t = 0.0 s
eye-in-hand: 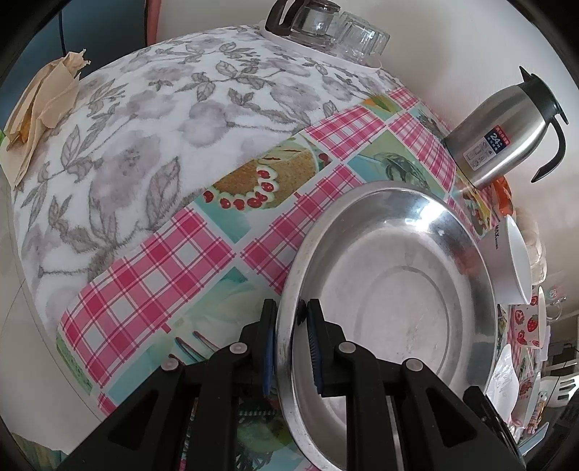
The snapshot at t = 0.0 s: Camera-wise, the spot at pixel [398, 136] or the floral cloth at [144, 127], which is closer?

floral cloth at [144, 127]

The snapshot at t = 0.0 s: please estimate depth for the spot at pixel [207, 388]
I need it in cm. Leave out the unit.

5.5

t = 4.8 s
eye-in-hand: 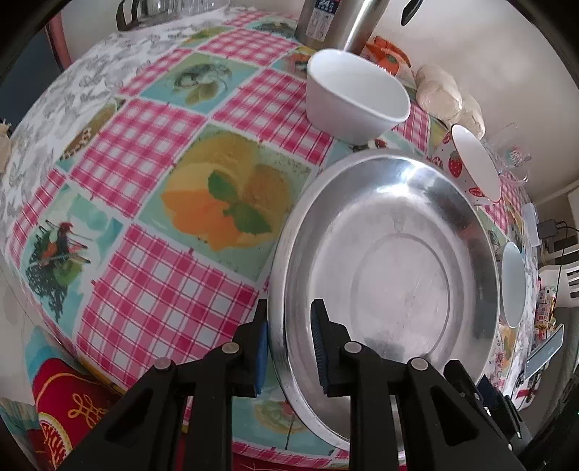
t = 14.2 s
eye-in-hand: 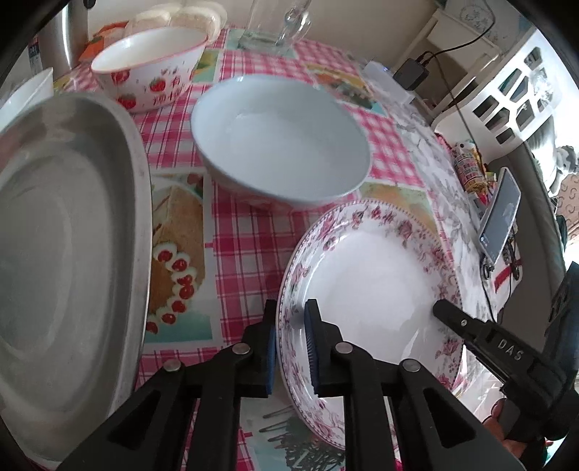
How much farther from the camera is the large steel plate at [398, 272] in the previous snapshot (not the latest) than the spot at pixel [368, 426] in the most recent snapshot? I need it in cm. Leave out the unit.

11.7

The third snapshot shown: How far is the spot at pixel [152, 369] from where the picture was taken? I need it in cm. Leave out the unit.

9.8

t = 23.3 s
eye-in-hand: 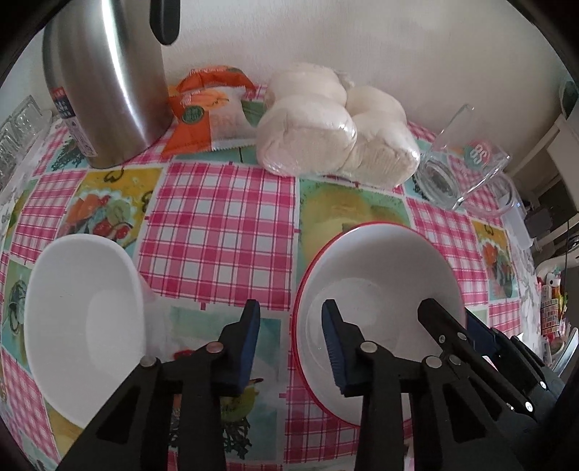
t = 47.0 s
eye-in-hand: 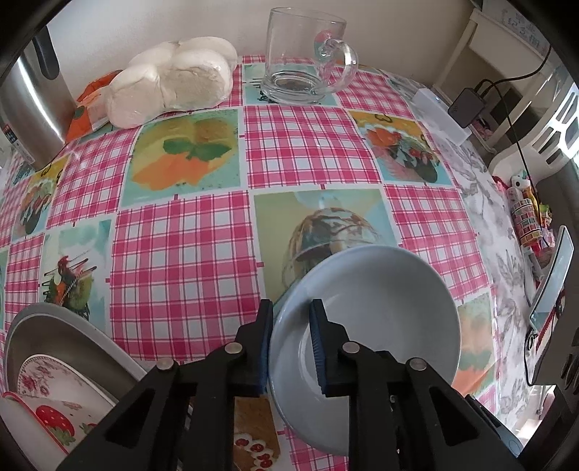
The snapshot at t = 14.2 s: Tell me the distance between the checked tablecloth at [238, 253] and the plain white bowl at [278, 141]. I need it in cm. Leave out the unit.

8.4

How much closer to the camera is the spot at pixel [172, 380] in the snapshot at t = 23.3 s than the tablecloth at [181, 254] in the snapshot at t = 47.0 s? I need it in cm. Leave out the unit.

8.8

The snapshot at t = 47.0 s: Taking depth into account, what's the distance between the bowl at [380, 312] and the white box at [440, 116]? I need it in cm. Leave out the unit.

34.5

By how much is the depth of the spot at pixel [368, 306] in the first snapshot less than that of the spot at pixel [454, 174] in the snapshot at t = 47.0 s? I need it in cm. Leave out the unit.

8.1

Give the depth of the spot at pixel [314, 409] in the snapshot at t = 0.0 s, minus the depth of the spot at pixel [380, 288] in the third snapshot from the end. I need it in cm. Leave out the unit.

-5.2

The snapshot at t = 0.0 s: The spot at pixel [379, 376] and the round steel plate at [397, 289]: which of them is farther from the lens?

round steel plate at [397, 289]

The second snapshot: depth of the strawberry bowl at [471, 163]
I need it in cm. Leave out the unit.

22.3

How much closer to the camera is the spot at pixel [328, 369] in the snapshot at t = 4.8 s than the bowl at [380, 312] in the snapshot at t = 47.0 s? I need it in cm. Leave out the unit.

5.8

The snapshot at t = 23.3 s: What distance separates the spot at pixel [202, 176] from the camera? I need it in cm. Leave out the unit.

18.1

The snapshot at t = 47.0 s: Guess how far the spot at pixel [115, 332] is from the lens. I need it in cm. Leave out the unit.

12.3

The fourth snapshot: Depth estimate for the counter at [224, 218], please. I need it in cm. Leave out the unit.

17.0

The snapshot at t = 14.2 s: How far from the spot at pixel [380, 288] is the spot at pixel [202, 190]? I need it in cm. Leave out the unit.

14.9

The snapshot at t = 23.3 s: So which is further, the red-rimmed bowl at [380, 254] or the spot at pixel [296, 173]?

spot at pixel [296, 173]

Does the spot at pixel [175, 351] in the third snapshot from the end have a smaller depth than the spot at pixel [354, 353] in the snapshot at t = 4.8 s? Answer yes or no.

No.

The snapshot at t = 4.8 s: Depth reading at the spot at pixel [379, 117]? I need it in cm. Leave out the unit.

15.2

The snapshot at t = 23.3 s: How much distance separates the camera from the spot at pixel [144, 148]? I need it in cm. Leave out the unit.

18.5

